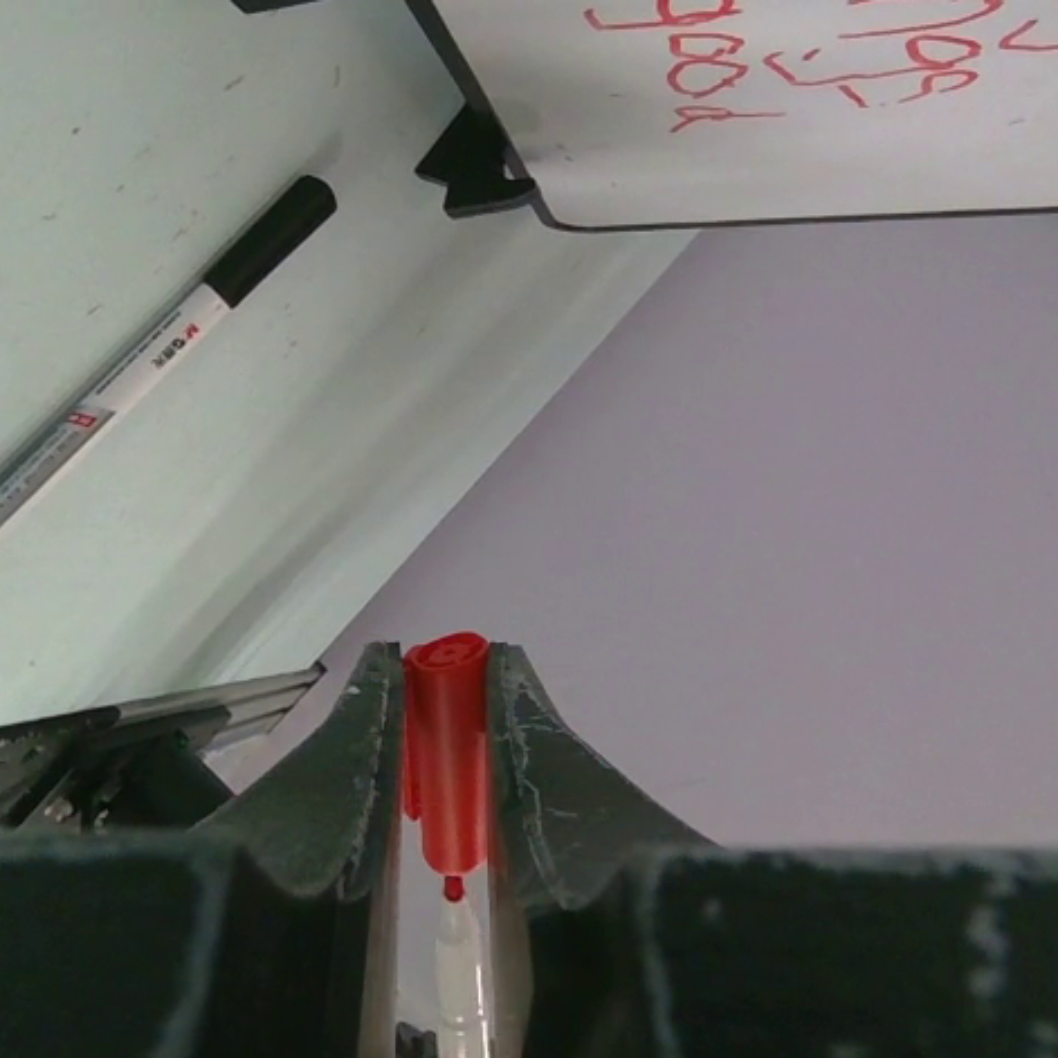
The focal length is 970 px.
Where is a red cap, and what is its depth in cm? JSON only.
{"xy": [445, 663], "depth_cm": 13.2}
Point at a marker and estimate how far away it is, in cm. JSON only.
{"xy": [299, 212], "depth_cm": 26.1}
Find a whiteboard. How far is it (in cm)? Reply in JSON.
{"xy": [690, 111], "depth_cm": 27.1}
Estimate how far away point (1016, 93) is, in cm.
25.3
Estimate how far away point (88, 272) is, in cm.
22.2
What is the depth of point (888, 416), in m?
0.797
